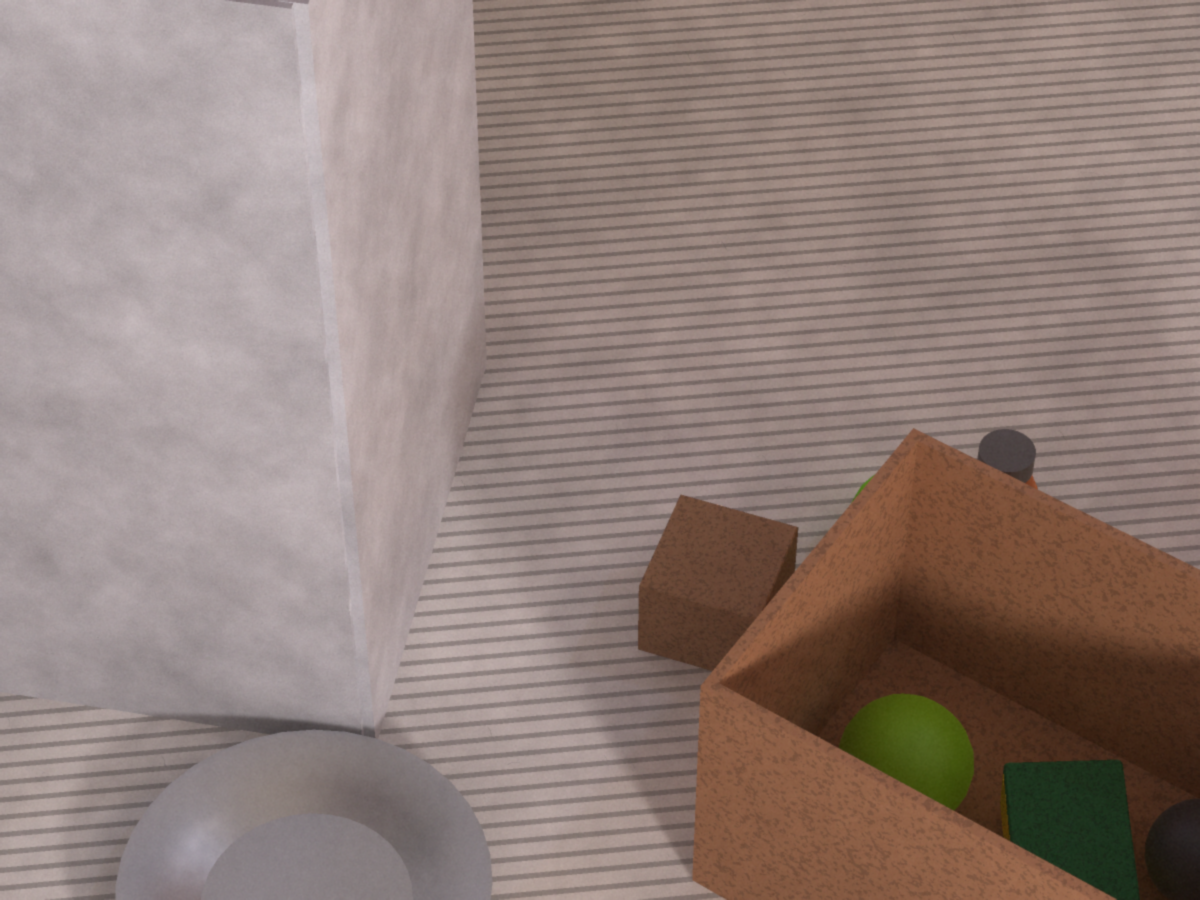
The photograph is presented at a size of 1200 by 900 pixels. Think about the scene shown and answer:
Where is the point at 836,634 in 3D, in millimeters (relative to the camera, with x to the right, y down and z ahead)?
(124, 96, 1627)

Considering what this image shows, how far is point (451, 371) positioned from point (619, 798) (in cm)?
26.3

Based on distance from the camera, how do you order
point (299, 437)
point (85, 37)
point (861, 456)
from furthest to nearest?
1. point (861, 456)
2. point (299, 437)
3. point (85, 37)

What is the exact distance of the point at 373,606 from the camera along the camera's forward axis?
1615 millimetres

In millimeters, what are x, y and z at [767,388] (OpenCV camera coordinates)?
(100, -37, 1850)

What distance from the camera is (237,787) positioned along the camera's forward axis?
164.5cm

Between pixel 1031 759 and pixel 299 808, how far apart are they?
392mm

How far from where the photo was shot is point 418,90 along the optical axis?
1.54m

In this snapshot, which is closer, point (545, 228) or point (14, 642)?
point (14, 642)

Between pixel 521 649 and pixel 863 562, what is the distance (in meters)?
0.22

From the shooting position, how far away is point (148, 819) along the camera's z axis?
5.324 feet

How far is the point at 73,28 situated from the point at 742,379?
0.64m

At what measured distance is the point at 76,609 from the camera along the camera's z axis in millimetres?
1631

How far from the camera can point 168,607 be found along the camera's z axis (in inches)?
63.54

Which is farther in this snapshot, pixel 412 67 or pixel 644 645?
pixel 644 645

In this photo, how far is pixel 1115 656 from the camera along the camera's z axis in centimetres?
161.7

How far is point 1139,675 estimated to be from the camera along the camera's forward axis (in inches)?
63.60
